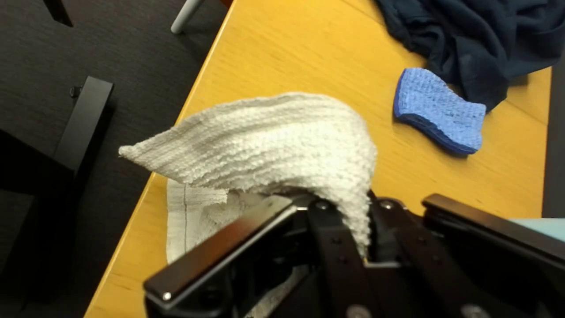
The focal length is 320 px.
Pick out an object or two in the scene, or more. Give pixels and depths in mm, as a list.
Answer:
- ribbed white towel (283, 141): 152 mm
- blue sponge (439, 111): 354 mm

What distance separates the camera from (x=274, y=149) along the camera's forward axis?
151 mm

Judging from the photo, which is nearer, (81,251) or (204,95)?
(204,95)

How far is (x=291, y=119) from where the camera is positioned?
0.159 meters

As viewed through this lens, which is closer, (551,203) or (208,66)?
(208,66)

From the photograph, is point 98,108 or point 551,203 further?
point 98,108

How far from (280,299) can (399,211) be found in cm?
5.9

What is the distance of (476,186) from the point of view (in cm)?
38.6

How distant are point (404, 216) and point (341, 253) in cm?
4.3

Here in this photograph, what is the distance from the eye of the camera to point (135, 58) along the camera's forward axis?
0.981 m

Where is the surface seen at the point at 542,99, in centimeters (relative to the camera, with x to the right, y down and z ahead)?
(36.9, -8.7, 46.2)

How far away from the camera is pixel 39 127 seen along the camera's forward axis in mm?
860

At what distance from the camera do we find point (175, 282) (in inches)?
3.31

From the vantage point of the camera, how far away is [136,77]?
3.188 feet

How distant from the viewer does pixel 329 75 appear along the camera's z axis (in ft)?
1.133

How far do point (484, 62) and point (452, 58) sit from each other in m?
0.031

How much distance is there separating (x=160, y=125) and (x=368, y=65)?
0.762 metres

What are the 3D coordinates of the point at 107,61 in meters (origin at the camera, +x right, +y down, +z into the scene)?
(-0.514, -0.290, 0.952)
